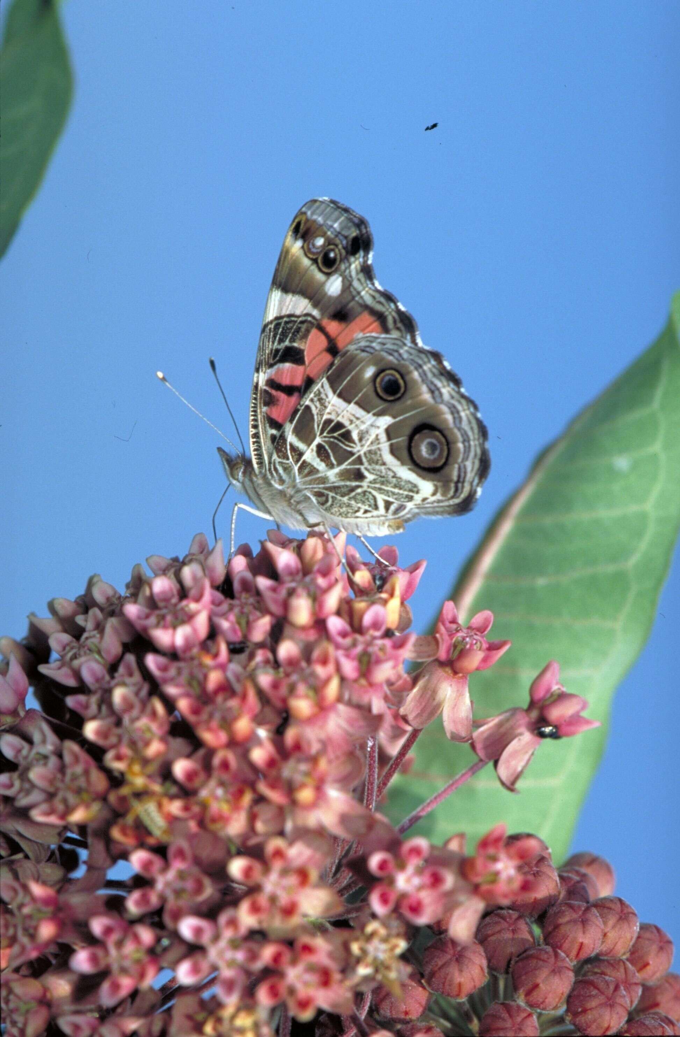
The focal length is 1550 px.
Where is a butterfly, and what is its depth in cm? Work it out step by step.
Position in the image: (351, 394)
Endpoints: (302, 207), (386, 534)
Apparent span = √((386 − 302)² + (534 − 207)²) = 338 px
Actual span ≈ 3.7 cm
Depth = focal length × actual span / apparent span = 1550 × 3.7 / 338 = 17.0 cm
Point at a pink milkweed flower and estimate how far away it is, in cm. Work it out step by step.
Position in the image: (451, 671)
Endpoints: (426, 726), (478, 612)
Apparent span = √((478 − 426)² + (726 − 612)²) = 125 px
Actual span ≈ 1.2 cm
Depth = focal length × actual span / apparent span = 1550 × 1.2 / 125 = 14.9 cm
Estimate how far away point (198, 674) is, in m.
0.129
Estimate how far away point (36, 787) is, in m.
0.130
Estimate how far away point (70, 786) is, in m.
0.128
